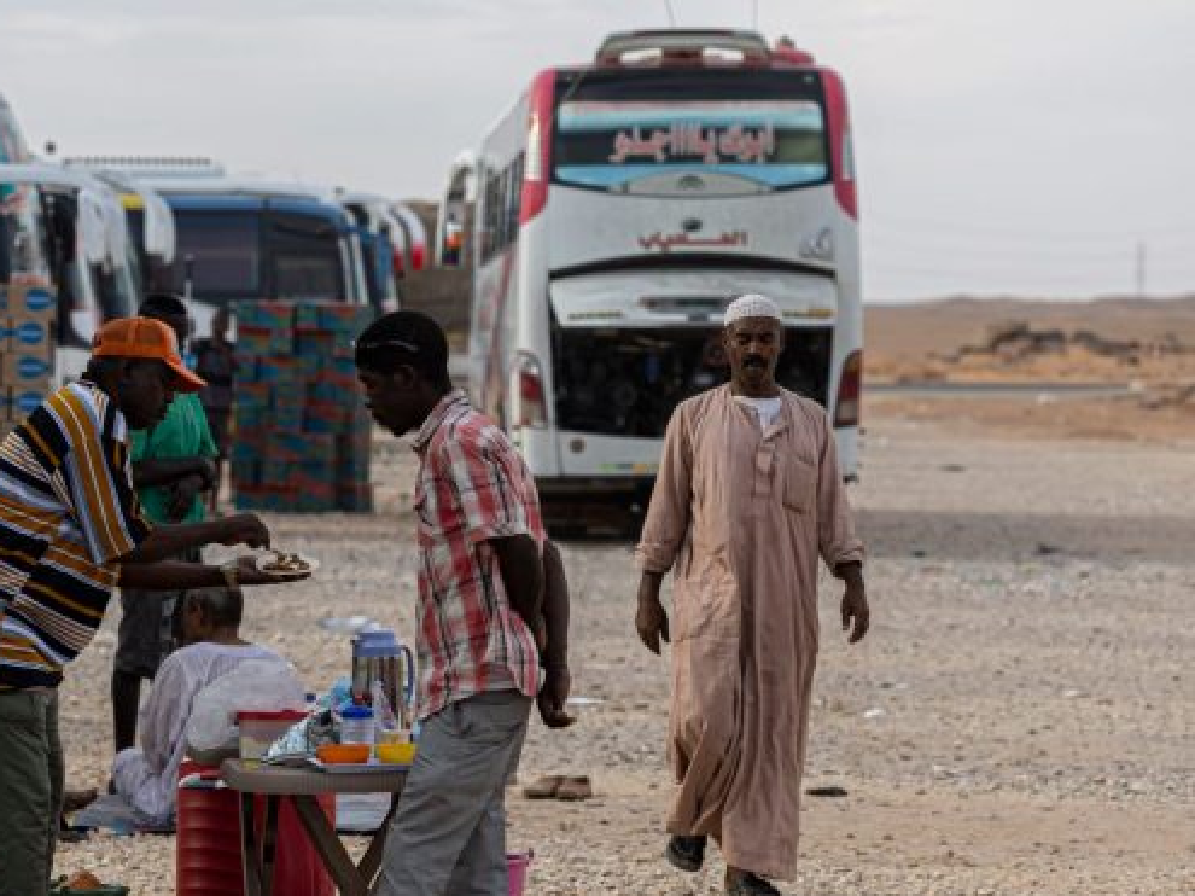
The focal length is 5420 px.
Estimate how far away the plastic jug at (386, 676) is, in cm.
1199.0
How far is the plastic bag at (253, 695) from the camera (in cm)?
1519.0
